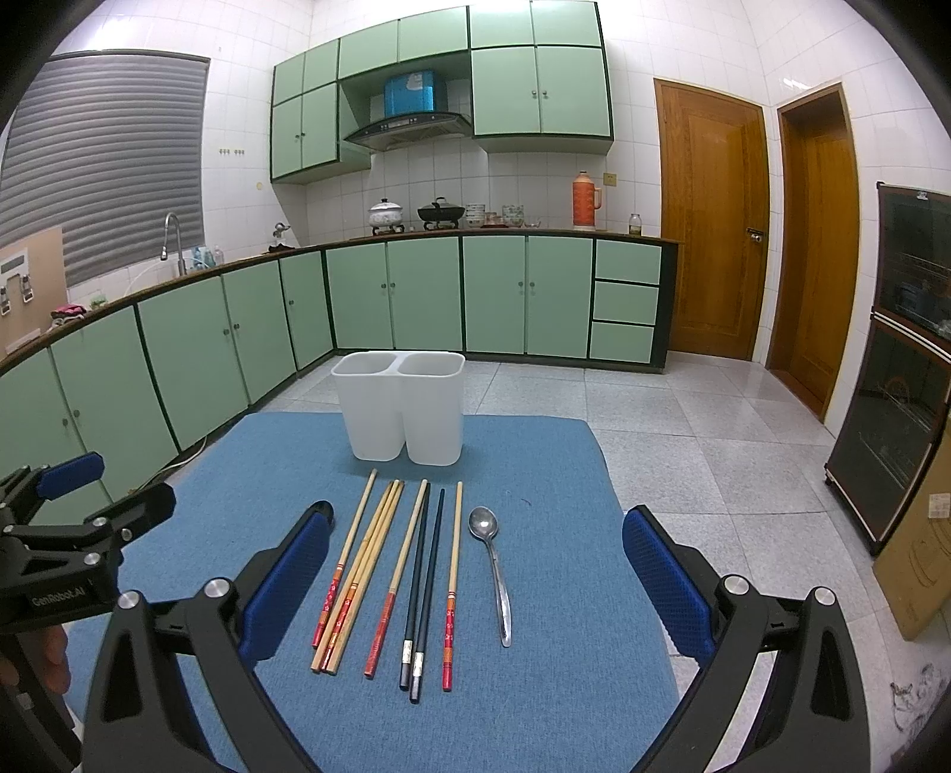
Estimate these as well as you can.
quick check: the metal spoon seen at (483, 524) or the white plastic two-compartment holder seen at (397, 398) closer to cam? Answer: The metal spoon
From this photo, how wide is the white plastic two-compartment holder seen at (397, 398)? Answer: 14.3 centimetres
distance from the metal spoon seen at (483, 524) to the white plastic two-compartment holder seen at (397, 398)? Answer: 16.7 centimetres
